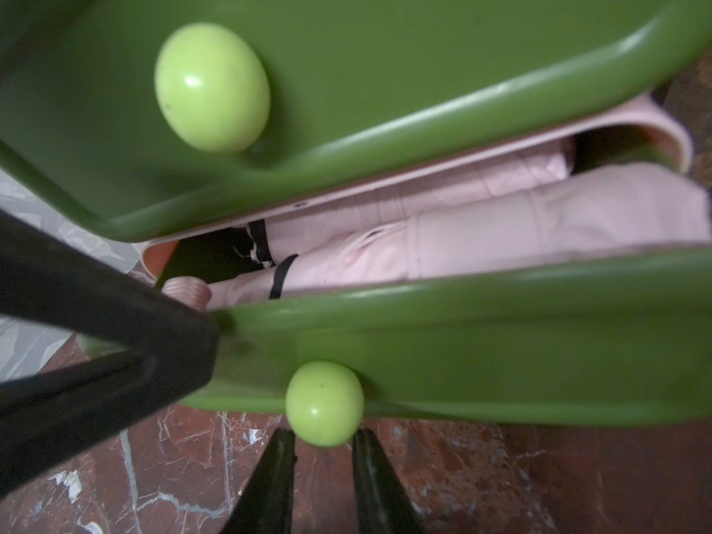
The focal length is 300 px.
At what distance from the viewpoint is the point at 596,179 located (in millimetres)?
77

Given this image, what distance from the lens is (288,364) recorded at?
0.099 m

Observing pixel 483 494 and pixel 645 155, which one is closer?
pixel 645 155

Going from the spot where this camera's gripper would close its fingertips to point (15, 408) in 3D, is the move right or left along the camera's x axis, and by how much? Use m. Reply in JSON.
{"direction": "left", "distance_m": 0.056}

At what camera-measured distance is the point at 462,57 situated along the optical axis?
0.068m

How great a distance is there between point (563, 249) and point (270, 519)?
0.271 ft

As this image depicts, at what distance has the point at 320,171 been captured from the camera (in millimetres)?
87

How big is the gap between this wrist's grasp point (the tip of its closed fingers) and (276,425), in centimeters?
13.9

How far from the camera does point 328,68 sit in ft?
0.229

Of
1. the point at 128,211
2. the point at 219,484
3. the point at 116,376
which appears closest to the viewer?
the point at 116,376

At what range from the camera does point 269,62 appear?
0.226 ft

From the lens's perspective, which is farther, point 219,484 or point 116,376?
point 219,484

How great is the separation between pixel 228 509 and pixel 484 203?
22.7cm

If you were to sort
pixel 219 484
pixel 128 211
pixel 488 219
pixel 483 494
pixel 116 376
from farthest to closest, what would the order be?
1. pixel 219 484
2. pixel 483 494
3. pixel 128 211
4. pixel 488 219
5. pixel 116 376

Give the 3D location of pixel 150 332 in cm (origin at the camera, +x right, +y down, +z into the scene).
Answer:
(-4.3, 1.3, 5.7)

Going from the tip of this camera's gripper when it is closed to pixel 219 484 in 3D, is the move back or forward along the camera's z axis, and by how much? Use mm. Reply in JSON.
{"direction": "forward", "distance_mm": 104}

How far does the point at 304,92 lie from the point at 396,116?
24 mm

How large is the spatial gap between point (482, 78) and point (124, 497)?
12.86 inches

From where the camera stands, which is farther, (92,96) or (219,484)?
(219,484)

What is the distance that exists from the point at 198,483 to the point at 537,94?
27.1 cm

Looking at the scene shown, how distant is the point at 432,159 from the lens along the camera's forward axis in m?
0.086

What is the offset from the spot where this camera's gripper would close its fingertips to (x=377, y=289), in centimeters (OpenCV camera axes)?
(1.6, -4.6, -2.0)

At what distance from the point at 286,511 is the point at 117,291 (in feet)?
0.215

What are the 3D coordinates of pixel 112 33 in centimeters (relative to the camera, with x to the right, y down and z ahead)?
(-5.7, -5.1, 6.4)

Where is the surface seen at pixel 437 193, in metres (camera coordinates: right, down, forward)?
(0.027, -0.024, 0.107)

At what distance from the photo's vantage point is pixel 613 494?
0.486ft

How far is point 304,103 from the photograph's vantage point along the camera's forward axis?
0.247ft
